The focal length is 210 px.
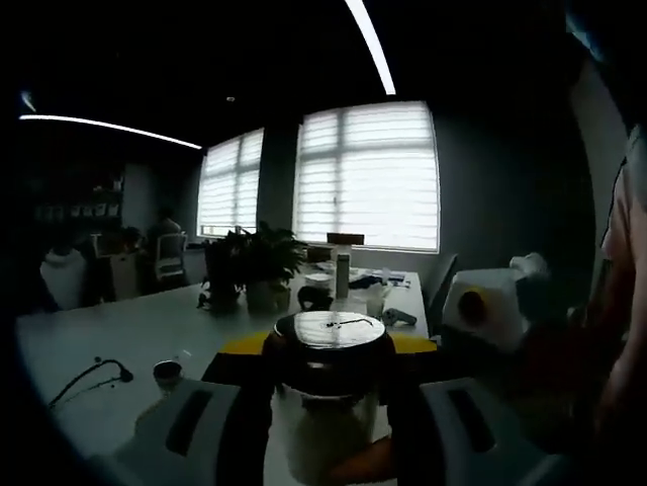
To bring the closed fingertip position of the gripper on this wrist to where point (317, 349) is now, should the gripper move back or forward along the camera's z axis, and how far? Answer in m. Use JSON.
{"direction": "back", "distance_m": 0.049}

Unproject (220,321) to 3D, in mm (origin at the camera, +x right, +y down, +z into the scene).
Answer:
(-395, 291, 657)

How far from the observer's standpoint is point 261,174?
285.7 cm

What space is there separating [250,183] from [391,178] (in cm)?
207.8

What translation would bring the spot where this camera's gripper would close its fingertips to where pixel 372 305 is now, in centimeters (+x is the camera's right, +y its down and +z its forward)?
(15.6, 18.5, 61.8)

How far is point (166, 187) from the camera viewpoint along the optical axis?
12.120 feet

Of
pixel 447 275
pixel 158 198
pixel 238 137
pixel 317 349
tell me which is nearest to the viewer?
pixel 317 349

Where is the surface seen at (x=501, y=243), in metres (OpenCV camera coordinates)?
(1.680, 0.028, 1.586)

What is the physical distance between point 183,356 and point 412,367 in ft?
1.936

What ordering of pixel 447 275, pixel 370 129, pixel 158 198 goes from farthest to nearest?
1. pixel 158 198
2. pixel 370 129
3. pixel 447 275

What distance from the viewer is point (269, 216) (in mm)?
2806

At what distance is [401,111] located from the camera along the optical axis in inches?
82.56

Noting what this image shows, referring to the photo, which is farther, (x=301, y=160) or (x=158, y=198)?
(x=158, y=198)

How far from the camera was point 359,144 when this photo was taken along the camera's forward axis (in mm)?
2332

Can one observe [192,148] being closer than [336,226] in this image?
No

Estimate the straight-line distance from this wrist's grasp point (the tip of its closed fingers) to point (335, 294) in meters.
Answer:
1.007

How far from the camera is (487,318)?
0.106 metres

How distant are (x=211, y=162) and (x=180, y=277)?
2.407 m

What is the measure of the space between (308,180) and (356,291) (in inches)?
71.52

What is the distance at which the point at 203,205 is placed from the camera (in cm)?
353.8

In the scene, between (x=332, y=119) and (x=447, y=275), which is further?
(x=332, y=119)

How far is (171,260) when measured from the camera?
2.024 m

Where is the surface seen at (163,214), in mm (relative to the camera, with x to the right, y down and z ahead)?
(-2148, -340, 2102)

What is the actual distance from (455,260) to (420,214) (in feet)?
4.606

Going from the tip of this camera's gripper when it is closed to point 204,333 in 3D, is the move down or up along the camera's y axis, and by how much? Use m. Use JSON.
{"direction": "down", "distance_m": 0.246}

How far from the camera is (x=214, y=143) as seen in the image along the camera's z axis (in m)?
3.262

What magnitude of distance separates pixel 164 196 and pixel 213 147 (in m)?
1.716
